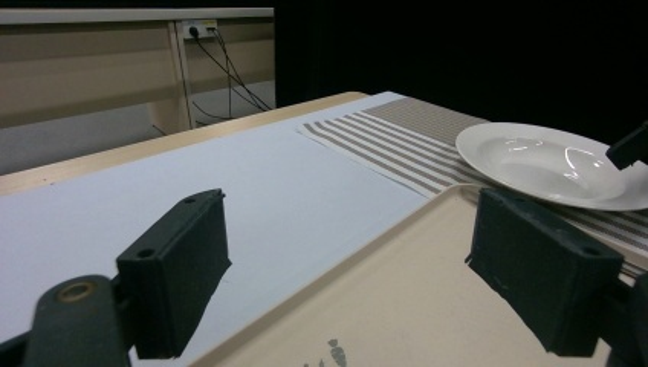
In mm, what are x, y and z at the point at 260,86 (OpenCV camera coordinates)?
(-328, -501, 1708)

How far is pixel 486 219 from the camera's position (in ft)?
0.306

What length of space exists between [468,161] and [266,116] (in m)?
0.331

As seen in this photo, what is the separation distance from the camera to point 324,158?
43.9cm

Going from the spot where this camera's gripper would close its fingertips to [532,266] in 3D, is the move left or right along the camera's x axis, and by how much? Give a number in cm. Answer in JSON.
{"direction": "right", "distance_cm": 3.8}

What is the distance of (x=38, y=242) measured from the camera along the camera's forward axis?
275 mm

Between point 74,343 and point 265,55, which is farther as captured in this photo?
point 265,55

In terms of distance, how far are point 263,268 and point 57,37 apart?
1.257 metres

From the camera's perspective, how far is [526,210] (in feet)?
0.269

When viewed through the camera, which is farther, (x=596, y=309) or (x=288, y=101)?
(x=288, y=101)

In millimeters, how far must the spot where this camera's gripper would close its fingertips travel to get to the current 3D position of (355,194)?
257

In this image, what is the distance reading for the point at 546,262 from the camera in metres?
0.072

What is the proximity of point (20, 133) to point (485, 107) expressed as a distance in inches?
71.03

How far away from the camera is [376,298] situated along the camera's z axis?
0.803 feet

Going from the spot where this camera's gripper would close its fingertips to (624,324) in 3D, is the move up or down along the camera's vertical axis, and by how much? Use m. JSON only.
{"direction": "down", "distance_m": 0.018}

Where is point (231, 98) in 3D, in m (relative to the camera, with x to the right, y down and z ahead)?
(-0.460, -0.422, 1.644)

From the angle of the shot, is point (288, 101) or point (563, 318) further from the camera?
point (288, 101)

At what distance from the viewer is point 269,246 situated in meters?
0.290

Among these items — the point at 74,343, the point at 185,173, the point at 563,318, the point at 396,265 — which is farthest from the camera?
the point at 185,173

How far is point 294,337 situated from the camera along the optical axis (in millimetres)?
214

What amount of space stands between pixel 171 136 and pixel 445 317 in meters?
0.426

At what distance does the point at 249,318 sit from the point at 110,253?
0.444 ft

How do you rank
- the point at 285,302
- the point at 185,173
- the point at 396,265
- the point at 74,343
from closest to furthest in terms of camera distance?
1. the point at 74,343
2. the point at 285,302
3. the point at 396,265
4. the point at 185,173

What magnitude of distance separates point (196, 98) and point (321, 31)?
77.3 cm

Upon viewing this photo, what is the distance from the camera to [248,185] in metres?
0.373

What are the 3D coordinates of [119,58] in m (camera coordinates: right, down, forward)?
(-0.745, -0.455, 1.201)

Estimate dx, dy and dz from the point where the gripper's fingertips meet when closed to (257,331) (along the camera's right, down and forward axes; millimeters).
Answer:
(-52, 87, 99)
